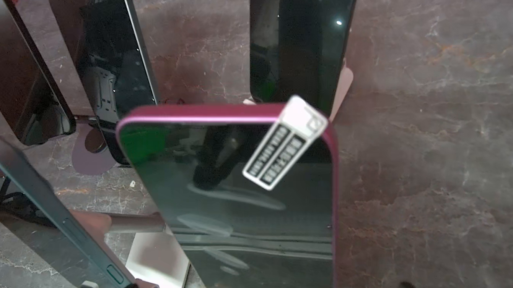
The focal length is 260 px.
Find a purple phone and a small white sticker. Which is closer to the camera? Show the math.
Purple phone: pixel (254, 236), depth ≈ 10.0 cm
Small white sticker: pixel (300, 125), depth ≈ 6.3 cm
Comparison: 6.3 < 10.0
Closer to the camera: small white sticker
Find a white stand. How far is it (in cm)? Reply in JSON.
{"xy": [157, 263], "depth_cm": 24.5}
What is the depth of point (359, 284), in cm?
19.9
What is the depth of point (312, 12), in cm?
15.9
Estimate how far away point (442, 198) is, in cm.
20.3
